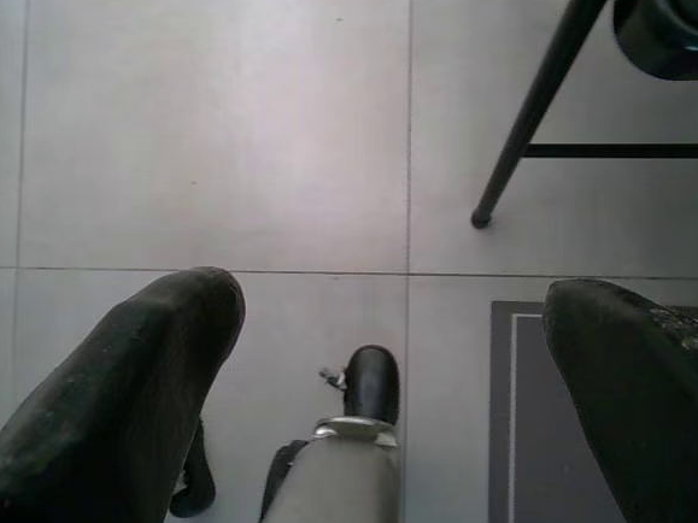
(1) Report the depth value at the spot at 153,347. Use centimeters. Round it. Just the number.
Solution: 7
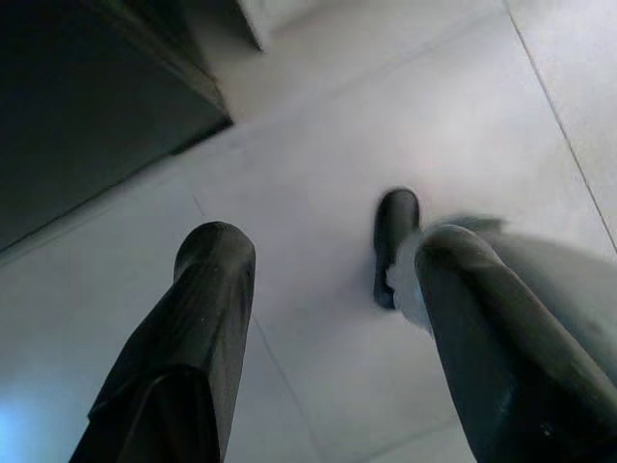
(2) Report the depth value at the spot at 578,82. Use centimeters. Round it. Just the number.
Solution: 58
